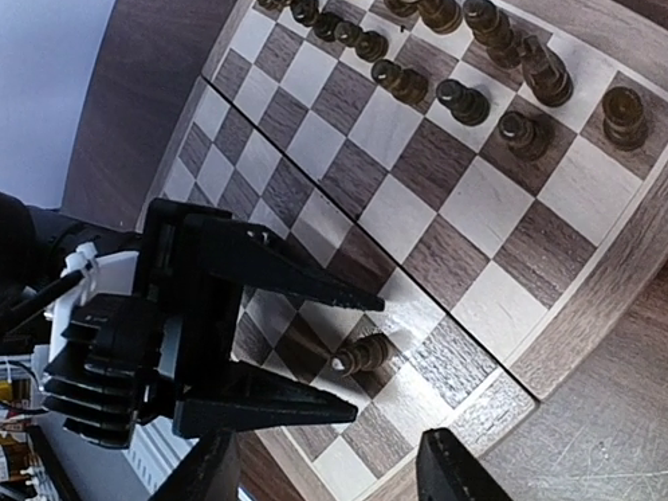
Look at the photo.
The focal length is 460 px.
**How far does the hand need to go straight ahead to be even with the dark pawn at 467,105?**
104 mm

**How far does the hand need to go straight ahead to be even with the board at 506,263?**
82 mm

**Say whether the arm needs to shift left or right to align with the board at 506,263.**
right

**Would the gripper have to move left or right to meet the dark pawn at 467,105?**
right

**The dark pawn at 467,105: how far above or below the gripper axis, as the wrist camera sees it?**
57 mm up

